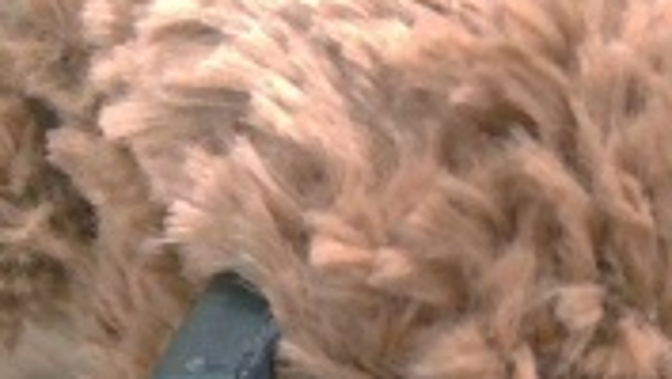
Tell me the distance between the camera and pixel (191, 130).
=> 9.3 cm
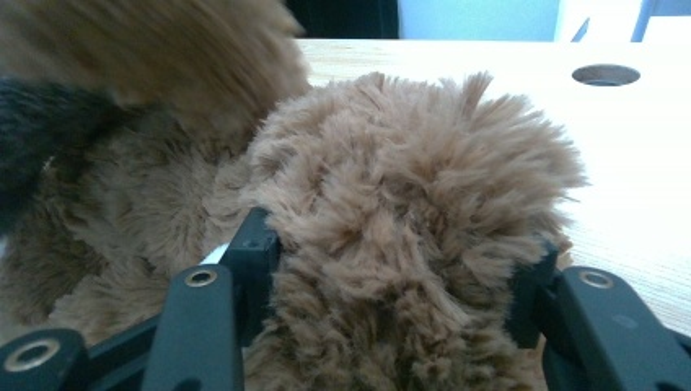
Tell me the distance between the camera and pixel (367, 370).
=> 7.1 cm
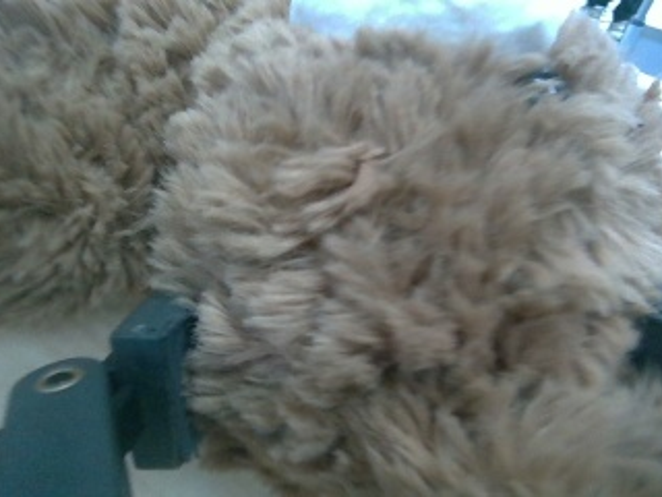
Tell me the distance between the camera and the furry limb near (398, 230).
=> 7.2 cm
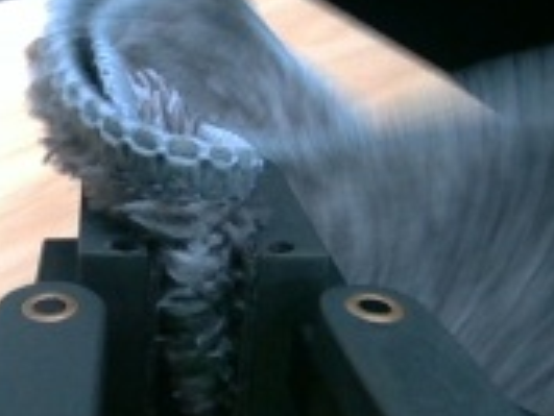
Tell me the distance between the camera and pixel (289, 323).
=> 8.8 cm
